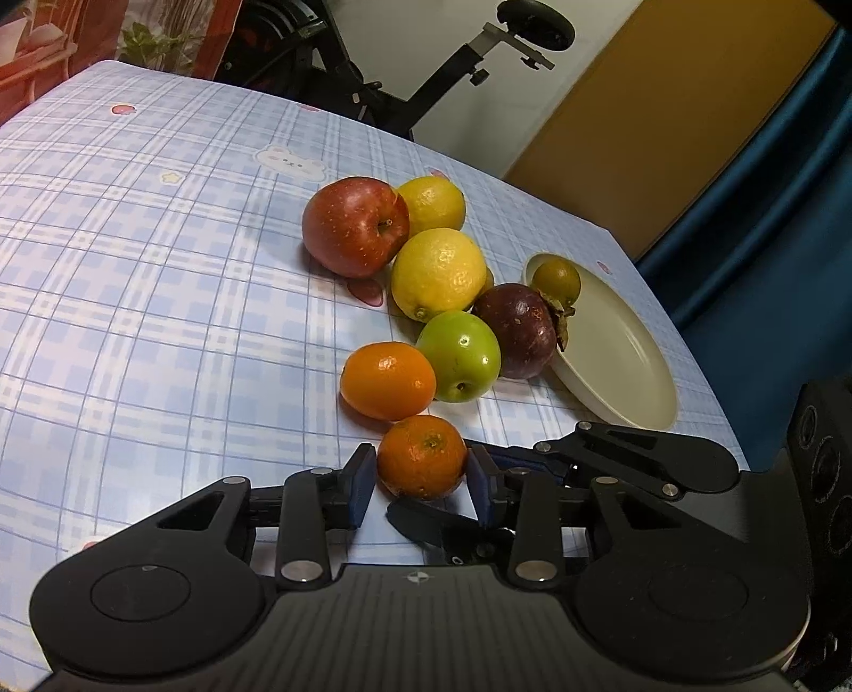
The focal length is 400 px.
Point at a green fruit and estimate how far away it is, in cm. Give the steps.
Position in the image: (459, 347)
Opposite edges: (444, 312), (476, 397)
Apparent span = sqrt((476 - 444)**2 + (397 - 312)**2) = 91 px
True span ~ 4.6 cm
Distance = focal length * true span / apparent span = 400 * 4.6 / 91 = 20.2 cm
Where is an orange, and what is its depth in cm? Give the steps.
Position in the image: (386, 380)
Opposite edges: (340, 381), (435, 381)
Apparent span = 435 - 340 = 95 px
True span ~ 4.2 cm
Distance = focal length * true span / apparent span = 400 * 4.2 / 95 = 17.7 cm
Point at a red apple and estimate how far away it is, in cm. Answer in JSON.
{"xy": [356, 220], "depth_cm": 20.4}
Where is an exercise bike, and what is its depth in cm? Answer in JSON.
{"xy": [276, 36], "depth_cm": 78.4}
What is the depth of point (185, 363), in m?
0.159
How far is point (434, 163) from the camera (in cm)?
44.2
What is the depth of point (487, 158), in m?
1.212
